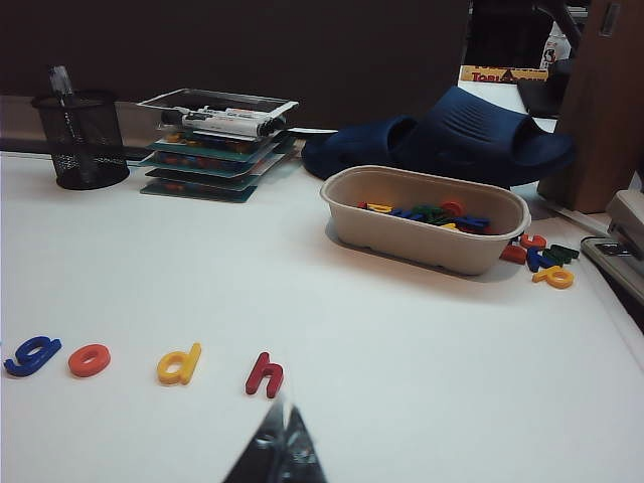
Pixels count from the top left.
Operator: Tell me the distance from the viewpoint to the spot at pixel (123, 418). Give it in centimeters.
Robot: ~27.1 cm.
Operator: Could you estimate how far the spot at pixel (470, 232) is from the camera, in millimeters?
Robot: ~445 mm.
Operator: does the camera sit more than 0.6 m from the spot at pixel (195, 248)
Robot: No.
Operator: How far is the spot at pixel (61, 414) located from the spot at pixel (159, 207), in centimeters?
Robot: ~27.8 cm.
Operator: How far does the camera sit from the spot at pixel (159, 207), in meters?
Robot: ~0.511 m.
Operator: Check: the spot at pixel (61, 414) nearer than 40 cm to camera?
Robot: Yes.
